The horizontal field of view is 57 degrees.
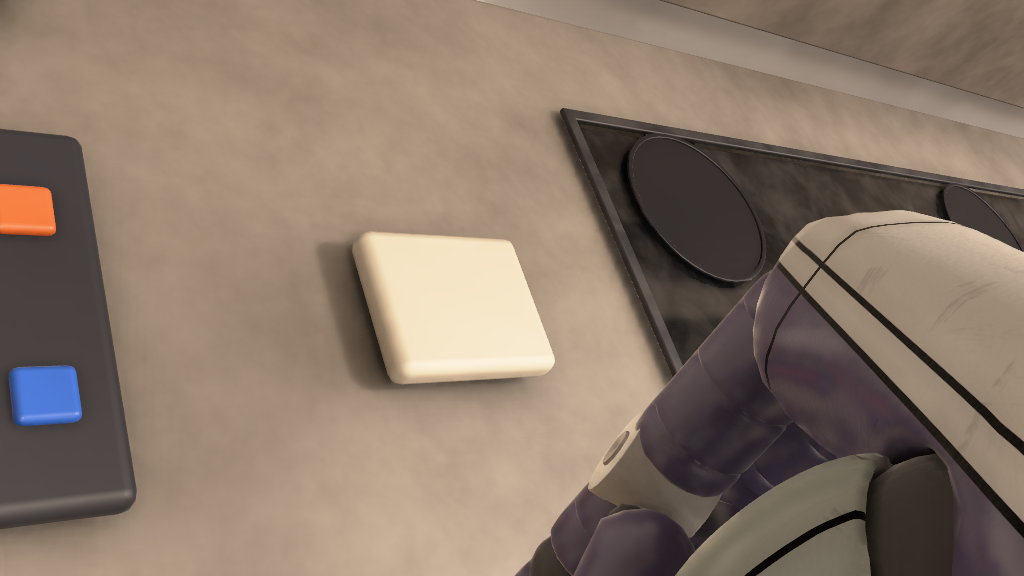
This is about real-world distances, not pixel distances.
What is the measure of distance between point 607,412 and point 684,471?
526 mm

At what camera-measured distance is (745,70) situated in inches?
42.50

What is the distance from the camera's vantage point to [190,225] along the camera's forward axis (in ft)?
1.802

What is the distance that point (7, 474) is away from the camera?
0.399m

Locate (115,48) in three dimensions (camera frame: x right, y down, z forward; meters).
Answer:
(-0.245, -0.148, 0.587)

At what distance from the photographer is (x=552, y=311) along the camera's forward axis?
26.89 inches

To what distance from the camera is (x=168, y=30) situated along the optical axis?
620 millimetres

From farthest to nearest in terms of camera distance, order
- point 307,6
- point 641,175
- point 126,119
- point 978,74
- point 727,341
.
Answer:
point 978,74, point 641,175, point 307,6, point 126,119, point 727,341

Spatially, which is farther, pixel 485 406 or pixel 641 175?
pixel 641 175

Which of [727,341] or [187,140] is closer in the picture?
[727,341]

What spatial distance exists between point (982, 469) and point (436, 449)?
0.504 m

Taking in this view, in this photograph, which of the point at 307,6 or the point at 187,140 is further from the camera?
the point at 307,6

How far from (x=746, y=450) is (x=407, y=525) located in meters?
0.412

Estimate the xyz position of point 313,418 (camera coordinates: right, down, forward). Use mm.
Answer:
(-110, 72, 527)

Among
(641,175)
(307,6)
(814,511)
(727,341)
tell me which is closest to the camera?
(814,511)

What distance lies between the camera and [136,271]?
0.514m

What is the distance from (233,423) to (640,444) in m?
0.395

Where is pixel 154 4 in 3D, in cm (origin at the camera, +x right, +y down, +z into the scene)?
(-23.5, -18.6, 62.5)

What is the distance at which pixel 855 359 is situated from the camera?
9.7cm

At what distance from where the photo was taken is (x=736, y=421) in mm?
134

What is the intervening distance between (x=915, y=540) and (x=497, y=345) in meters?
0.514

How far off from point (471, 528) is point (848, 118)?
0.838 meters

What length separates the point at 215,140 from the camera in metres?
0.593
